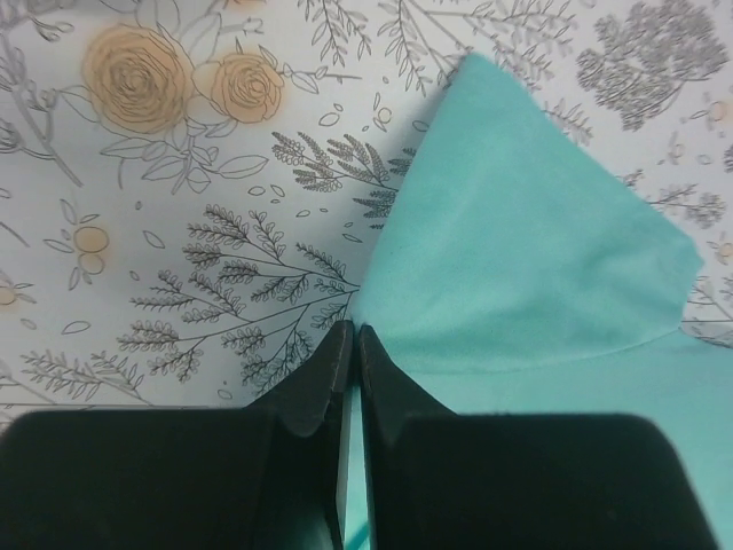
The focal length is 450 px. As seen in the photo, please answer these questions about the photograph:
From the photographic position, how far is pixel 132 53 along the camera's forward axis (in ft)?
0.547

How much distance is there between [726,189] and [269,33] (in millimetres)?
232

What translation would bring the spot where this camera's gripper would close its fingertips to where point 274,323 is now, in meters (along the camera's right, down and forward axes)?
(-0.036, 0.002, 0.053)

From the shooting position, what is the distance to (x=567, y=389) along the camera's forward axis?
0.758ft

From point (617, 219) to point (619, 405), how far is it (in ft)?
0.334

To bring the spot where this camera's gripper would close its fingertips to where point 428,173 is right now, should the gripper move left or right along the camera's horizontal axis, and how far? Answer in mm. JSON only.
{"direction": "right", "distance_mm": 31}

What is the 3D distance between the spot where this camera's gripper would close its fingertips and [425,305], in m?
0.052

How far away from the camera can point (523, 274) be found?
20.6cm

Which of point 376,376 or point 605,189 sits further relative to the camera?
point 605,189

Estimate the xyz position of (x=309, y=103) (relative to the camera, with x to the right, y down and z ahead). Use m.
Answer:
(-0.019, -0.071, 0.182)

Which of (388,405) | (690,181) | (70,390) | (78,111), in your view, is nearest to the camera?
(388,405)

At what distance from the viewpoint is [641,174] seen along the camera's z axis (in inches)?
8.43

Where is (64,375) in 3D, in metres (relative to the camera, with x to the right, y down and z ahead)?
(-0.127, 0.042, 0.193)

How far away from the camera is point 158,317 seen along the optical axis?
0.193 meters

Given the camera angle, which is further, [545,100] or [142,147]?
[545,100]

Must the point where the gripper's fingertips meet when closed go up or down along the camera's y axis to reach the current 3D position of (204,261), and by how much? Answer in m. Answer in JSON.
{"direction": "up", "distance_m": 0.025}

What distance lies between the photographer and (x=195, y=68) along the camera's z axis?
6.76 inches

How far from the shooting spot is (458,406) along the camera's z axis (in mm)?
213

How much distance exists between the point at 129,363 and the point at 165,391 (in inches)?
0.78

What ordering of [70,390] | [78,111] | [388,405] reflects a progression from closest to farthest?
[388,405]
[78,111]
[70,390]

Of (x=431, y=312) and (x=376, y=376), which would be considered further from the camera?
(x=431, y=312)

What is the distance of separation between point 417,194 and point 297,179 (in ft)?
0.167

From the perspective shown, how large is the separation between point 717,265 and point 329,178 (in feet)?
0.691

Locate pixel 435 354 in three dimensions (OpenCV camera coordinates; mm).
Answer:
(35, 34, 200)

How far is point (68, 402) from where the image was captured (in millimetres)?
196

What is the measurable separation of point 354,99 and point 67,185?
119 millimetres

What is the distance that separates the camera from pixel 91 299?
0.613 feet
